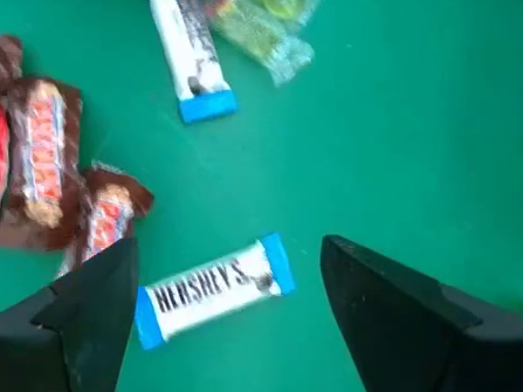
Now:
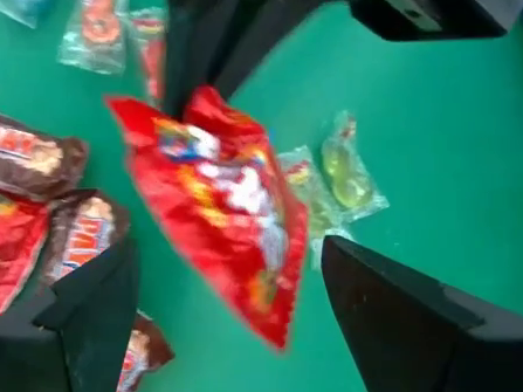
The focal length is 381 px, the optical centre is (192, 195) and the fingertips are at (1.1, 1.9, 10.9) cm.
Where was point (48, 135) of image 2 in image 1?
out of view
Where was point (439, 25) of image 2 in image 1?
out of view
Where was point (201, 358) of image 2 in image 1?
[183, 197]
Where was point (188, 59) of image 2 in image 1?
out of view
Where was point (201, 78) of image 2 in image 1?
out of view
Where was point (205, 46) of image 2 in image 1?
out of view
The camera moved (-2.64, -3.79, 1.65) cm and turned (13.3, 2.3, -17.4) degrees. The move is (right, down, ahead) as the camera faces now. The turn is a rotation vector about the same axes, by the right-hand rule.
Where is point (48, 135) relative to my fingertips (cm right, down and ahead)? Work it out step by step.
In image 1: out of view, so can't triangulate
Depth by eye: about 20.4 cm
Right of the camera = (x - centre x) * depth / focal length = (48 - 192) * 20.4 / 381 = -7.7 cm
Down from the camera = (y - centre y) * depth / focal length = (135 - 195) * 20.4 / 381 = -3.2 cm
From the fingertips = (right, down, depth) - fingertips = (-7.7, -3.2, 20.4) - (1.1, 1.9, 10.9) = (-8.8, -5.1, 9.5) cm
Between the fingers? no
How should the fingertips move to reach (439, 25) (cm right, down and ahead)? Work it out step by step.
In image 1: out of view, so can't triangulate
Depth by eye: about 14.4 cm
Right of the camera: about 9.5 cm
Down from the camera: about -6.5 cm
From the fingertips = (right, down, depth) - fingertips = (9.5, -6.5, 14.4) - (1.1, 1.9, 10.9) = (8.4, -8.4, 3.5) cm
Between the fingers? no
